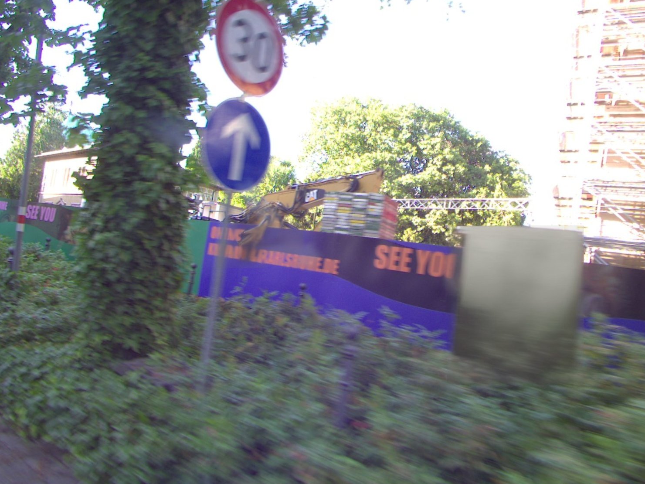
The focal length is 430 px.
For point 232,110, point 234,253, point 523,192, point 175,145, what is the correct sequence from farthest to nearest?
point 523,192, point 234,253, point 175,145, point 232,110

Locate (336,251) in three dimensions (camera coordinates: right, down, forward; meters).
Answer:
(0.24, 0.16, 7.04)

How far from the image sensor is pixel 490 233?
1493 inches

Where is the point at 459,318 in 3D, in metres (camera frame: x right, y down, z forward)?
(1.96, 1.05, 5.96)

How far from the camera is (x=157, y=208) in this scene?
152 inches

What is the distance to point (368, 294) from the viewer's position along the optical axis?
6.66m

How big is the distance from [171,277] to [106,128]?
4.33ft

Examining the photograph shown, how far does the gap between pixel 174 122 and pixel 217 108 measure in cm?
143

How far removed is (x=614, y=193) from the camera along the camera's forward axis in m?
15.7

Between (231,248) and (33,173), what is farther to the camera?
(33,173)

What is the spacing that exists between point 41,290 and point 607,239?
1572 centimetres

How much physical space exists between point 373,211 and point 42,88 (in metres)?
4.78

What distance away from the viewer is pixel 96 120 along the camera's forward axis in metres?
3.79

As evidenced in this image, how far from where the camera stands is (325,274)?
23.4 feet

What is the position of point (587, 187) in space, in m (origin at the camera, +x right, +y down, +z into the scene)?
(9.97, -1.98, 15.54)

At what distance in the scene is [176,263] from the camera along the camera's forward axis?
13.0 feet

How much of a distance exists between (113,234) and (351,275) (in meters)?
3.91

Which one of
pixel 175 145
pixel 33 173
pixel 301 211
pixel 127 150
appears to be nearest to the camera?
pixel 127 150

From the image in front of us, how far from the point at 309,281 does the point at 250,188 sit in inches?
172

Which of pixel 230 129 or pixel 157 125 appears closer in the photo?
pixel 230 129

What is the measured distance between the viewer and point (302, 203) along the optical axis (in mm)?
13886

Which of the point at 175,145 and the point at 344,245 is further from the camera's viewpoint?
the point at 344,245

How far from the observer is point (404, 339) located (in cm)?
617
